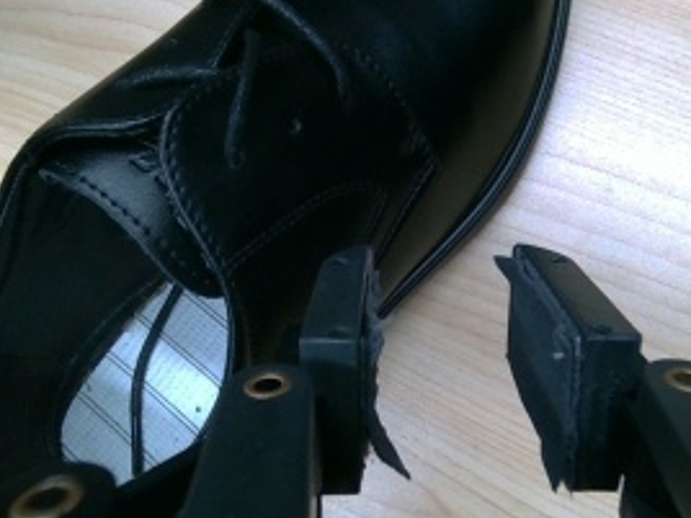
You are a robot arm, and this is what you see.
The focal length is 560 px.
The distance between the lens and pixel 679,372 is 69 mm.
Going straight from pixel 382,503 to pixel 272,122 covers 134 mm.
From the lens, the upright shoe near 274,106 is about 130 mm away.
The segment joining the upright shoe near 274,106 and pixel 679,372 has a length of 99 mm.
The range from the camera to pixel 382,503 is 192 mm.
